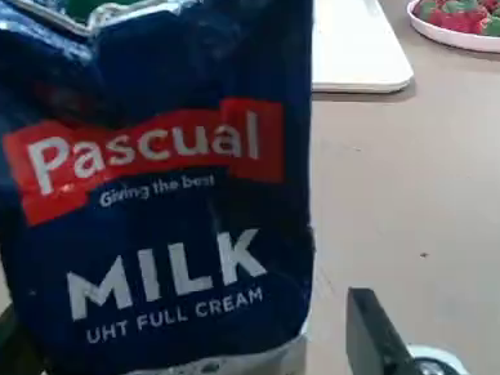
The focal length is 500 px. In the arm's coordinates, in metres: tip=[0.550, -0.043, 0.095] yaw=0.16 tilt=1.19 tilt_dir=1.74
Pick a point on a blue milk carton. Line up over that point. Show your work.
Blue milk carton: at (151, 193)
Where the gripper would land: (203, 292)
Gap right in the image ~ -0.005 m
Gap up in the image ~ -0.033 m (measured parallel to the ground, though from here the point appears above the landing spot)
Image right, in the arm's axes = (cos(yaw), sin(yaw)) = (cos(0.16), sin(0.16)) = (0.987, 0.159)
Image up, in the arm's axes = (-sin(yaw), cos(yaw)) = (-0.159, 0.987)
Move = gap right * image right + gap up * image up = -0.005 * (0.987, 0.159) + (-0.033) * (-0.159, 0.987) = (0.000, -0.033) m
Target = tip + move = (0.550, -0.043) + (0.000, -0.033) = (0.550, -0.076) m
Length of the move = sqrt(0.000**2 + (-0.033)**2) = 0.033 m
Lined up to begin with (within 0.02 m)? 0.033 >= 0.02, so no
